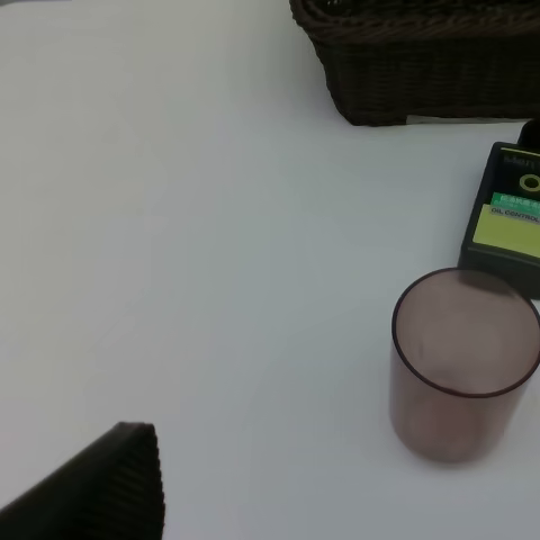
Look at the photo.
Would the test x < width / 2 evaluate to true for the cup? Format: JSON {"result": "no"}
If the gripper needs to retreat from the cup, does it go right or left from the camera's viewpoint? Format: JSON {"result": "left"}
If this photo were flipped horizontally, which side would the dark basket located at (401, 59) be on, right or left? Format: JSON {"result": "left"}
